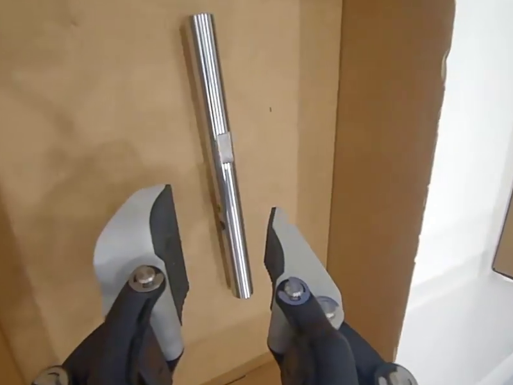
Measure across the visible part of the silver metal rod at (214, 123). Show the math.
Real size ~ 15.5 cm
Opposite edges: (198, 13), (241, 298)
Size in pixels = sqrt((241 - 198)**2 + (298 - 13)**2) = 288 px
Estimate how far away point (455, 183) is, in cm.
29.7
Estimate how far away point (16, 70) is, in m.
0.118
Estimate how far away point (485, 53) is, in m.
0.256
